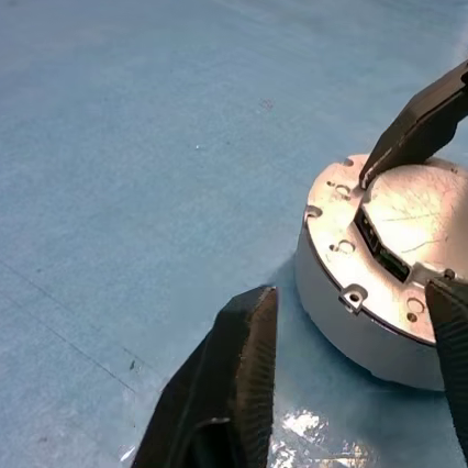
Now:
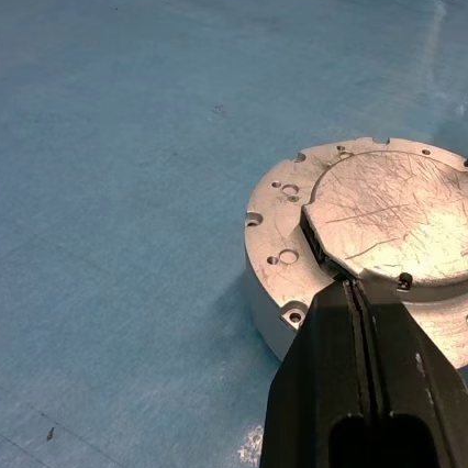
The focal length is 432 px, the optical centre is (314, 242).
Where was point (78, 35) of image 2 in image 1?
[138, 23]
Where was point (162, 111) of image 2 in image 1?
[215, 102]
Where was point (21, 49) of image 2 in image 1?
[88, 34]
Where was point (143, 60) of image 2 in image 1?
[197, 52]
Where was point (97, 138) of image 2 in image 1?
[159, 123]
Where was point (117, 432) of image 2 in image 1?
hidden
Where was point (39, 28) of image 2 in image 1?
[103, 13]
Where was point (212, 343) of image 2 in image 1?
hidden
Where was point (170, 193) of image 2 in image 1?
[224, 178]
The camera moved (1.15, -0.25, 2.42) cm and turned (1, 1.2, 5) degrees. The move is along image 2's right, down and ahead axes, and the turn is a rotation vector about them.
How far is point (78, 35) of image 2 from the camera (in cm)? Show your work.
In image 1: (138, 23)
Lens distortion: too large to triangulate
Depth ≈ 28.8 cm
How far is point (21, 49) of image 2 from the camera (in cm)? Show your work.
In image 1: (88, 34)
Lens distortion: too large to triangulate
Depth ≈ 26.3 cm
